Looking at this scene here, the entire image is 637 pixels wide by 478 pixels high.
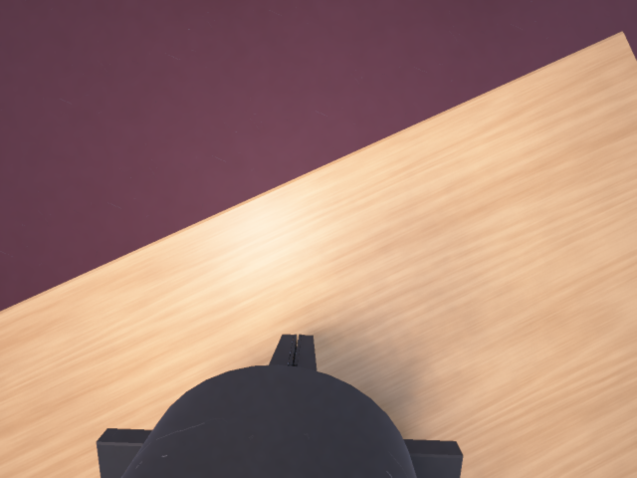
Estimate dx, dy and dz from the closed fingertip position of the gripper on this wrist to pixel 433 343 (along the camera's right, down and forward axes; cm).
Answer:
(8.2, 1.0, 4.2)

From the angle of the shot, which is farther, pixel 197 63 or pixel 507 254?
pixel 197 63

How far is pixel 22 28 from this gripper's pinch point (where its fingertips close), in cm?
124.5

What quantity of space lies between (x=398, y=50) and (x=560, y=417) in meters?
0.97

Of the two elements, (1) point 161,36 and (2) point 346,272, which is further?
(1) point 161,36

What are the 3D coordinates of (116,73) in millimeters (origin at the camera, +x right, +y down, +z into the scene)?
(-552, -454, 899)

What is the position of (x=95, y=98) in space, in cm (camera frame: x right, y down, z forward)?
(-61.0, -38.4, 89.5)

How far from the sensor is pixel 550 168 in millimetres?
210

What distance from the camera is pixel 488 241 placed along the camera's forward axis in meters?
0.21

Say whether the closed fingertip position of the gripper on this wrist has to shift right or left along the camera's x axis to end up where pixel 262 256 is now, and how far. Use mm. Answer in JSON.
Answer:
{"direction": "left", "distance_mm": 24}

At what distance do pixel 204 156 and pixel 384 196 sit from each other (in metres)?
0.81

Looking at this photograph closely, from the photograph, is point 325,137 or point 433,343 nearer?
point 433,343

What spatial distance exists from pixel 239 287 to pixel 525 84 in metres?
0.22

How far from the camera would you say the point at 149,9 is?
905 millimetres

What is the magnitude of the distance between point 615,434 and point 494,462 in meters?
0.08

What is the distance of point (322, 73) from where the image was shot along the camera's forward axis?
922 mm

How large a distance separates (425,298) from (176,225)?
2.729 feet

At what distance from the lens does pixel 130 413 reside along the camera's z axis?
0.647ft

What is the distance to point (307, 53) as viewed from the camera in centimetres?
92.1

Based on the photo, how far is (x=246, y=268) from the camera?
202 millimetres

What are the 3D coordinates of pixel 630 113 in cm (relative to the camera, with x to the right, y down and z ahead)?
(20.3, -8.2, 21.3)

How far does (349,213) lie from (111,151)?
930 millimetres

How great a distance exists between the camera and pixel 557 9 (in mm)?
953

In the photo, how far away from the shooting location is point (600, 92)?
0.21 metres
